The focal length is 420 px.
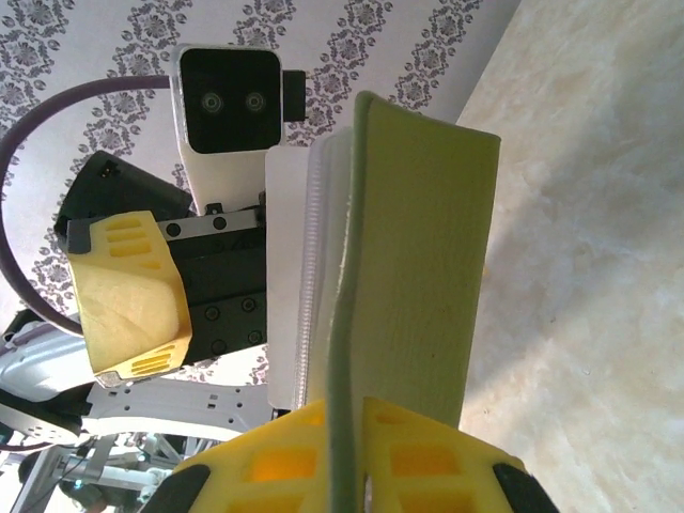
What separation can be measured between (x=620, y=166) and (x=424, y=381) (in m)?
0.342

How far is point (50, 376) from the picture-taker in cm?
37.1

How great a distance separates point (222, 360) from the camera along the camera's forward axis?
31.00 inches

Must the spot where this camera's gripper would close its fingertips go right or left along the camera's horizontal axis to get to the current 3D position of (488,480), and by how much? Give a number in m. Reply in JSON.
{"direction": "right", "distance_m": 0.020}

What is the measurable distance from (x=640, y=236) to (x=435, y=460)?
1.134ft

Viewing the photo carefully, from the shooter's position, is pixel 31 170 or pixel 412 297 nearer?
pixel 412 297

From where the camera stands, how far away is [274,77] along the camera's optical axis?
179mm

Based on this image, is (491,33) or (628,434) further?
(491,33)

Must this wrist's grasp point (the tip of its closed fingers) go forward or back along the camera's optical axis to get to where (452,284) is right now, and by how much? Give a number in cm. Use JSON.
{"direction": "forward", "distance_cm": 4.8}

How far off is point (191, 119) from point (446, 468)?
0.158 meters

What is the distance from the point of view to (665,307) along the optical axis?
293 millimetres

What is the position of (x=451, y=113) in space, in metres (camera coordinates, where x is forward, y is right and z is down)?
(0.751, 0.196, -0.264)

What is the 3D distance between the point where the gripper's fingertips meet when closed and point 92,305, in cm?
7.5

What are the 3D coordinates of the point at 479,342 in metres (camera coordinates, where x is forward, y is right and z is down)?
(0.442, 0.144, 0.086)

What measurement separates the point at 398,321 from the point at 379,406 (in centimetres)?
5.1

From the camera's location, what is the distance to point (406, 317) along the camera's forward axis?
13.5cm

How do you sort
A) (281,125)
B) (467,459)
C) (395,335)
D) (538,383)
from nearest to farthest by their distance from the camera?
(467,459), (395,335), (281,125), (538,383)

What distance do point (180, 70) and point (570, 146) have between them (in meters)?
0.411

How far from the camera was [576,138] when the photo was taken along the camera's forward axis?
434 mm

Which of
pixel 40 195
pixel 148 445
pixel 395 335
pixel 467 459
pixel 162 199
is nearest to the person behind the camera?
pixel 467 459

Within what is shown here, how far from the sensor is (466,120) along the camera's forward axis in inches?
26.06

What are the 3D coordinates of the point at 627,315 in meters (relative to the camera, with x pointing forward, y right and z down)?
(0.314, 0.216, 0.041)

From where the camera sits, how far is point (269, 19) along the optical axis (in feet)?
2.114

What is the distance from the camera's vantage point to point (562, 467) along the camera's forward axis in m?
0.312

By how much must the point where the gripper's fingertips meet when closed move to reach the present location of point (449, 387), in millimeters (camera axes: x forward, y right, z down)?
(55, 37, 9)

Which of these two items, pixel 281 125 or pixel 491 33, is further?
pixel 491 33

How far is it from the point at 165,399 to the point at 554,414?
0.380 m
